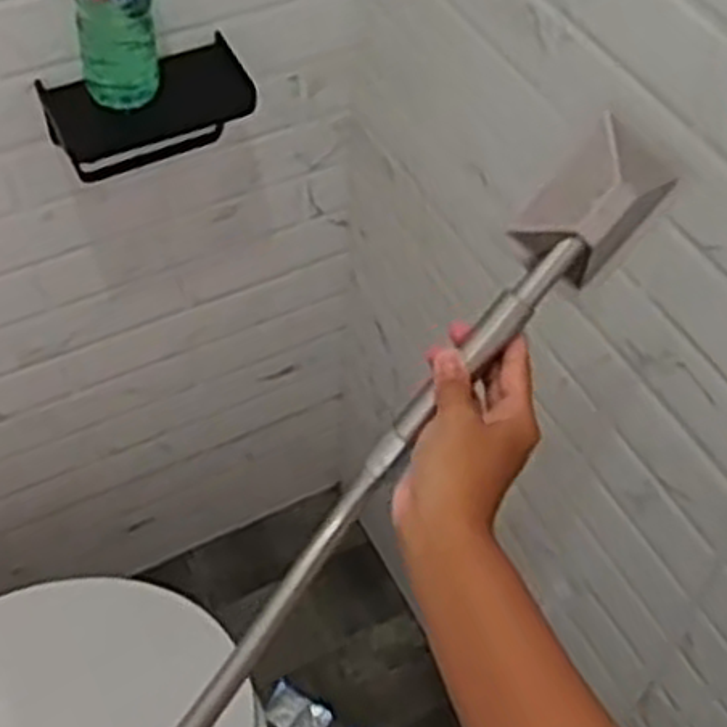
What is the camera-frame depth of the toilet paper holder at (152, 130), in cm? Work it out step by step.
Opposite edges: (49, 137), (252, 79)
Real size across the view ≈ 19.1 cm
Size in the image = √((252 − 49)² + (137 − 79)²) = 211 px
Focal length ≈ 1070 px
Depth = focal length × real size / size in the image = 1070 × 19.1 / 211 = 96.9 cm
